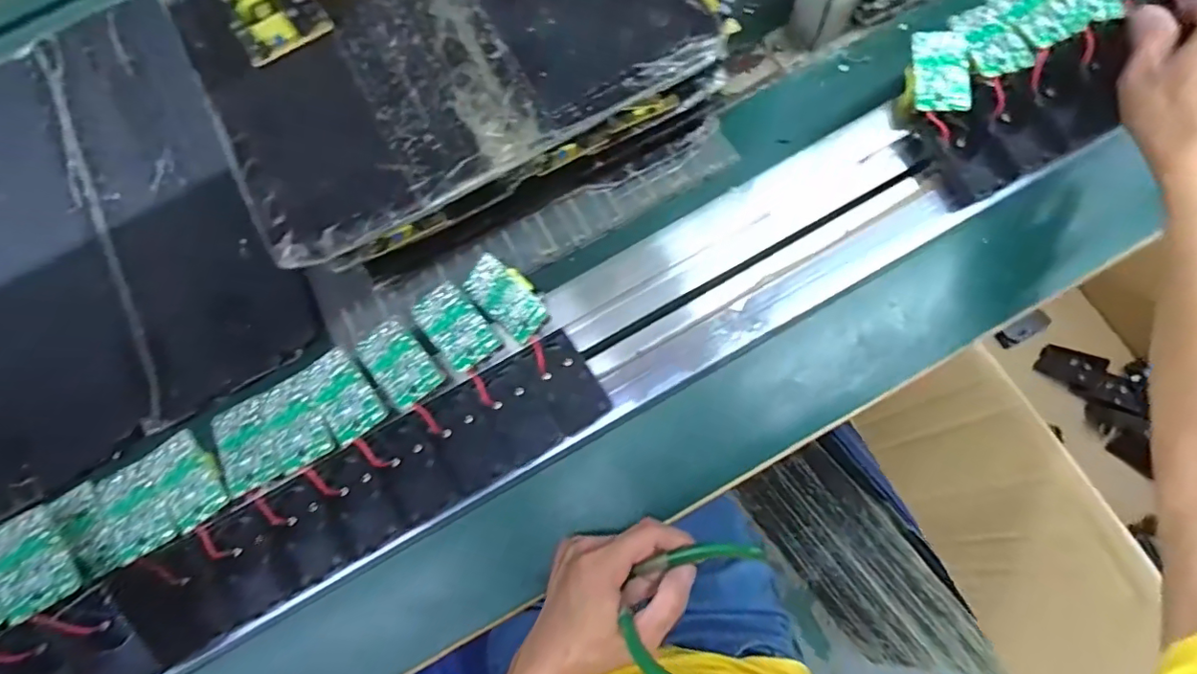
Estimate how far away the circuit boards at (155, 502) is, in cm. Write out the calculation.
Opposite edges: (83, 558), (220, 473)
Actual size ≈ 11.1 cm
Size in pixels = √((220 - 83)² + (558 - 473)²) = 161 px
Focal length ≈ 540 px
Depth = focal length × actual size / size in pixels = 540 × 11.1 / 161 = 37.2 cm
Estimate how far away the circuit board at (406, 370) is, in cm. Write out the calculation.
Opposite edges: (372, 330), (426, 397)
Actual size ≈ 6.1 cm
Size in pixels = √((426 - 372)² + (397 - 330)²) = 86 px
Depth = focal length × actual size / size in pixels = 540 × 6.1 / 86 = 38.3 cm
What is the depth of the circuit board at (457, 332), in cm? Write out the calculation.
Opposite edges: (428, 292), (482, 361)
Actual size ≈ 6.3 cm
Size in pixels = √((482 - 428)² + (361 - 292)²) = 88 px
Depth = focal length × actual size / size in pixels = 540 × 6.3 / 88 = 38.7 cm
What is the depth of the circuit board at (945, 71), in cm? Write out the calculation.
Opposite edges: (941, 30), (941, 111)
Actual size ≈ 6.1 cm
Size in pixels = 111 - 30 = 81 px
Depth = focal length × actual size / size in pixels = 540 × 6.1 / 81 = 40.7 cm
